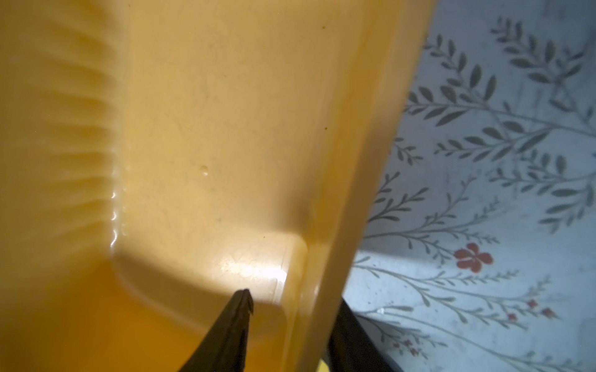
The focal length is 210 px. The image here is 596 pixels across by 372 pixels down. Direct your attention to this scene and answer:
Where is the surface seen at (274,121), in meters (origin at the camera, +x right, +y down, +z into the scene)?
(-0.007, -0.030, 0.110)

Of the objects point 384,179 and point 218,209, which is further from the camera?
point 218,209

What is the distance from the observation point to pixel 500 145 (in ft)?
0.307

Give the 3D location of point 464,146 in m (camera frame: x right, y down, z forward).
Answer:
(0.082, -0.015, 0.097)

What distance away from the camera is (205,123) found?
118 millimetres

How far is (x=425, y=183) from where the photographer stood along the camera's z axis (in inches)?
4.07

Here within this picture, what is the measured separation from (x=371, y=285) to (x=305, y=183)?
0.066 m

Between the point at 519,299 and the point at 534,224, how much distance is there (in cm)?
3.7

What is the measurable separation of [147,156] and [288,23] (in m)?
0.110

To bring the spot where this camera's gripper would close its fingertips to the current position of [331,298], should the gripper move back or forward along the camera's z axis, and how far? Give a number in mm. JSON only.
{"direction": "back", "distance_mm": 34}

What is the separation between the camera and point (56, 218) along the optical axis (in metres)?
0.123

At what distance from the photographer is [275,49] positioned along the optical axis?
4.06 inches

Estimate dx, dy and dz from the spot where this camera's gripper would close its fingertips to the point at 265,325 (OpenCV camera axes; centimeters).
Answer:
(-1.6, 3.6, 4.1)

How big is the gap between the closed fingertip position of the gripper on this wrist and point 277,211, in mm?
43

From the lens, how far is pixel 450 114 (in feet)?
0.314

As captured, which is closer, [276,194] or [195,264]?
[276,194]

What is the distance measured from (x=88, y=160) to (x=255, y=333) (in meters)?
0.146

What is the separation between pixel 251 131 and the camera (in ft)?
0.372

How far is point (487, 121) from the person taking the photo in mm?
93

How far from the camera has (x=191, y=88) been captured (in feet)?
0.381

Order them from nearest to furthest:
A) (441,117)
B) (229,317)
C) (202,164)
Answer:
1. (229,317)
2. (441,117)
3. (202,164)

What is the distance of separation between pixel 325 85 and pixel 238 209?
79 mm

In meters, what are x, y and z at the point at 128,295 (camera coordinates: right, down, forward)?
(-0.120, 0.080, 0.157)

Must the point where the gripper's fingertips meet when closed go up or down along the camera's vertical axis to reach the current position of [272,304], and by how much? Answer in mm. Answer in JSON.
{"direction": "down", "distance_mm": 22}

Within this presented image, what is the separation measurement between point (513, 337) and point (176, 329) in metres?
0.202

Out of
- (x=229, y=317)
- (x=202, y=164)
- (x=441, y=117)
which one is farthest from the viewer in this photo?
(x=202, y=164)

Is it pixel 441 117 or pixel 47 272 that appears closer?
pixel 441 117
